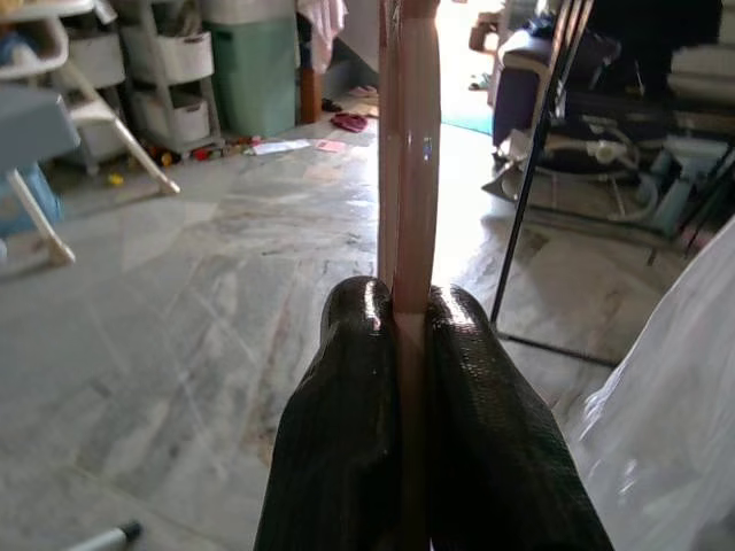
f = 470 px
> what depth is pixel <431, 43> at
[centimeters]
7.7 cm.
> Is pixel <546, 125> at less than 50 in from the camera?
Yes.
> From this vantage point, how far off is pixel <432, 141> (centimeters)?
7.7 cm.
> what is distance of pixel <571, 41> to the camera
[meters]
0.987 m.
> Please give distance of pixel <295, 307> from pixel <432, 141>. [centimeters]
121.8 cm.
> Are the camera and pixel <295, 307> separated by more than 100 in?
No.
